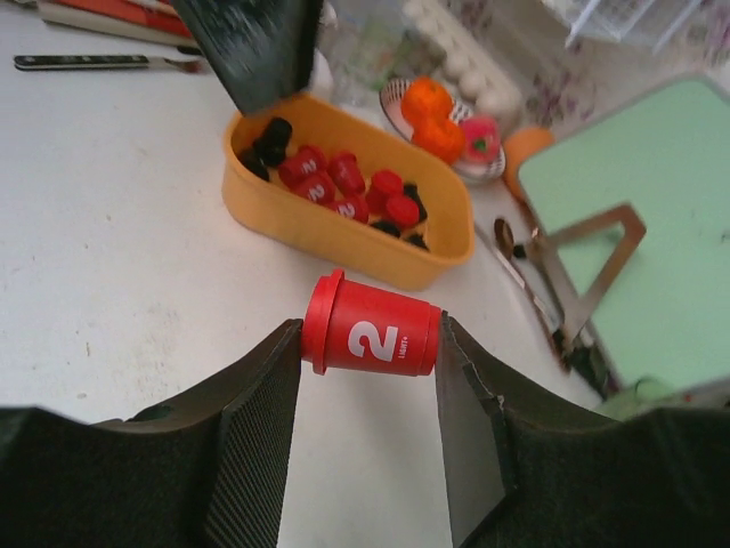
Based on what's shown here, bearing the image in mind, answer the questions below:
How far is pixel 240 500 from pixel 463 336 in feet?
0.23

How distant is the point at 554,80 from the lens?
67.8 centimetres

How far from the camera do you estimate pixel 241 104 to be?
0.21 meters

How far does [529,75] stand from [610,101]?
148mm

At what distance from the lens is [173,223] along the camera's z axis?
368mm

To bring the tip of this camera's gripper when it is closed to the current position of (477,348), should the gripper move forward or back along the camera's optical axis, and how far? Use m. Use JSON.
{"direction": "back", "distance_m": 0.038}

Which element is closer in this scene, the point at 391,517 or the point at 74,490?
the point at 74,490

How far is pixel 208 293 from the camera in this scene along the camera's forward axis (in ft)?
1.13

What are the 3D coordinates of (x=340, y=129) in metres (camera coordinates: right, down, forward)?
(-0.030, -0.156, 0.475)

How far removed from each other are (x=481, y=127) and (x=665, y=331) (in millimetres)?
353

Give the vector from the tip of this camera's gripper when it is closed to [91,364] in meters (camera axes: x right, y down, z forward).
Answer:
(-0.167, 0.037, 0.128)

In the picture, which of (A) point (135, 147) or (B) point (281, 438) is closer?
(B) point (281, 438)

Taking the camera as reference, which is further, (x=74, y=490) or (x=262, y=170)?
(x=262, y=170)

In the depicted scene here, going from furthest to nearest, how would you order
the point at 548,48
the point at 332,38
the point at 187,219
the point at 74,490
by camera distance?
the point at 548,48 → the point at 332,38 → the point at 187,219 → the point at 74,490

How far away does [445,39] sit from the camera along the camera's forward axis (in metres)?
0.71

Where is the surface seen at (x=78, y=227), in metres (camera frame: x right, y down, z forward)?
(-0.214, -0.036, 0.327)

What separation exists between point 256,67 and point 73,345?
20.7 centimetres

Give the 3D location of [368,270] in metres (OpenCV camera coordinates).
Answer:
(0.001, -0.006, 0.407)

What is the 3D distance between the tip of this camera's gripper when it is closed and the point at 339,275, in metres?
0.02

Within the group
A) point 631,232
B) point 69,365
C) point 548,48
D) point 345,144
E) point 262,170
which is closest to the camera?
point 69,365

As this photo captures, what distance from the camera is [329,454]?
310 millimetres

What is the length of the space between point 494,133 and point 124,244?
50.0cm

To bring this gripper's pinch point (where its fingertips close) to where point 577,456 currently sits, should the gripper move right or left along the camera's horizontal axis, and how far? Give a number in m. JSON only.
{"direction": "right", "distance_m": 0.027}

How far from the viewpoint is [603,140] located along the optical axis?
0.55 metres

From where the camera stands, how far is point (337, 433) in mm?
322

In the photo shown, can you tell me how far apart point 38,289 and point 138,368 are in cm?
8.4

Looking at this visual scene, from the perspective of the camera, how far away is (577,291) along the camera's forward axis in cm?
48.6
